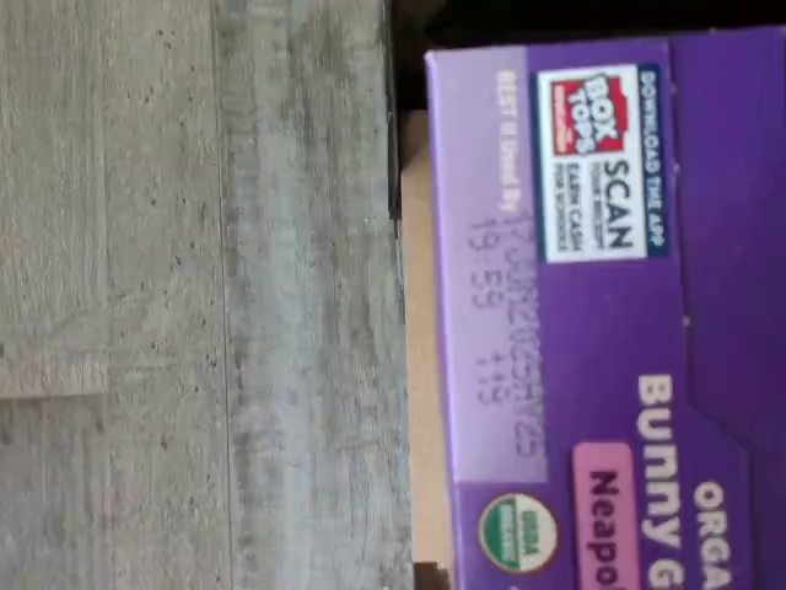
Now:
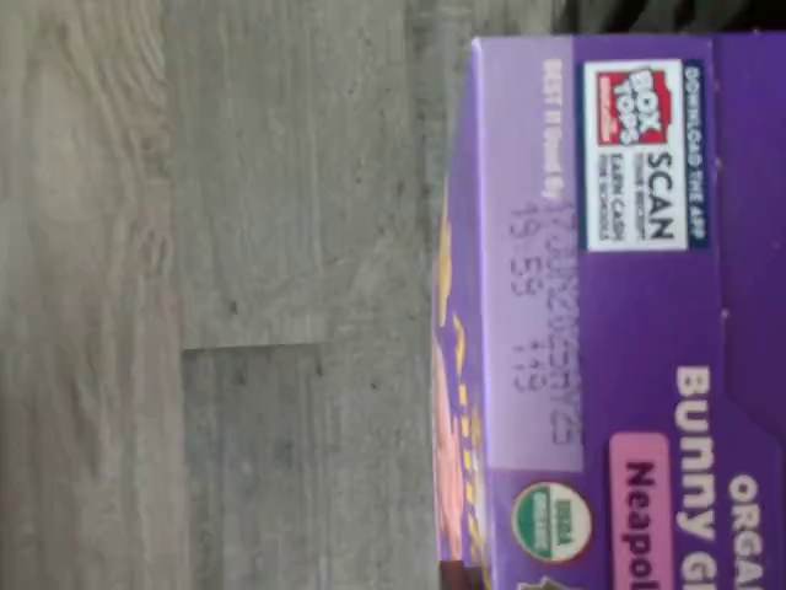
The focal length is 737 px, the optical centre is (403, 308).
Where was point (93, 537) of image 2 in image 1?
out of view
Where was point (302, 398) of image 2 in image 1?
[78, 459]
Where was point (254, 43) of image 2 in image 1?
[37, 44]
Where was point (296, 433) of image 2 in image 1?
[70, 501]
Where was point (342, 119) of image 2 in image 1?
[135, 132]
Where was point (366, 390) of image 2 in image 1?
[155, 449]
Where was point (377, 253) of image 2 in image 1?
[173, 287]
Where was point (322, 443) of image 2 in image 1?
[100, 513]
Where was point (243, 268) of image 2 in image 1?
[13, 303]
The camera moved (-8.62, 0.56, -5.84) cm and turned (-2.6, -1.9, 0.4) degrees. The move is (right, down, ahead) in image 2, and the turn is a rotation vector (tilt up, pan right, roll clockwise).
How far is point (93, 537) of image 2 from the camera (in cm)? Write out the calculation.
Same point in image 1: out of view, so can't triangulate
Depth ≈ 43.1 cm
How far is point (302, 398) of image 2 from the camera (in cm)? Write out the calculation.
Same point in image 1: (78, 459)
Lens distortion: small
Without the rotation = (78, 459) rotated by (2.6, 1.9, -0.4) degrees = (110, 425)
Parallax in x = 110 - 302 = -192 px
Pixels from centre = 110 - 403 = -293 px
Depth = (focal length × move right - pixels from centre × move ahead) / parallax = (737 × (-8.62) - (-293) × (-5.84)) / (-192) = (-6352.94 - 1711.12) / (-192) = -8064.06 / (-192) = 42.0 cm
